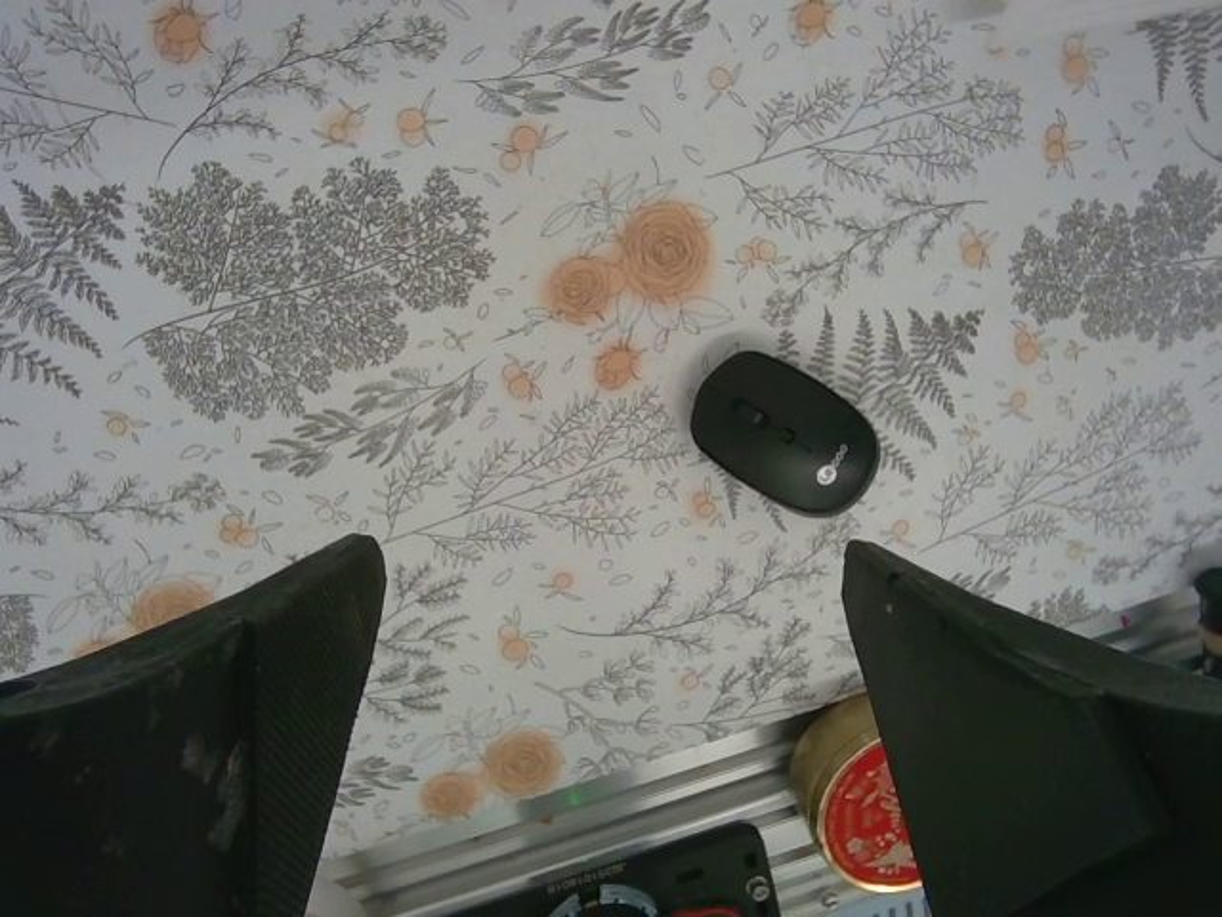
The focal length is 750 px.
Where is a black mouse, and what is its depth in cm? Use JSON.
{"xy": [770, 421], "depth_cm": 33.8}
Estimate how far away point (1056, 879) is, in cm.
8.1
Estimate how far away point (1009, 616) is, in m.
0.102
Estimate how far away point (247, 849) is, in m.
0.091
